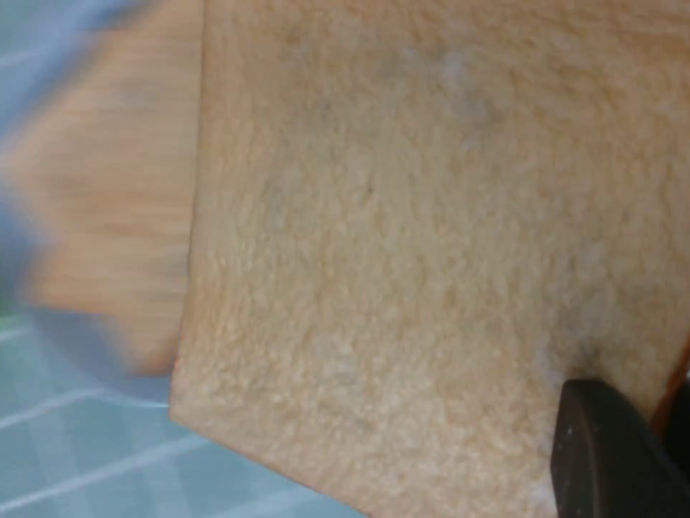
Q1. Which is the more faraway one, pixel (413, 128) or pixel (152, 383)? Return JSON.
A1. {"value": "pixel (152, 383)"}

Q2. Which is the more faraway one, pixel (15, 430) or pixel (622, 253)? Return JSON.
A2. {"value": "pixel (15, 430)"}

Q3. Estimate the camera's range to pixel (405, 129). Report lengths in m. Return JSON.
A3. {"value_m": 0.121}

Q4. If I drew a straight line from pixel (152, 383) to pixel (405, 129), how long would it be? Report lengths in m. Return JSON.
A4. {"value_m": 0.192}

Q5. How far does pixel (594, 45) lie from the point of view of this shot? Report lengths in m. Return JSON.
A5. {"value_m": 0.107}

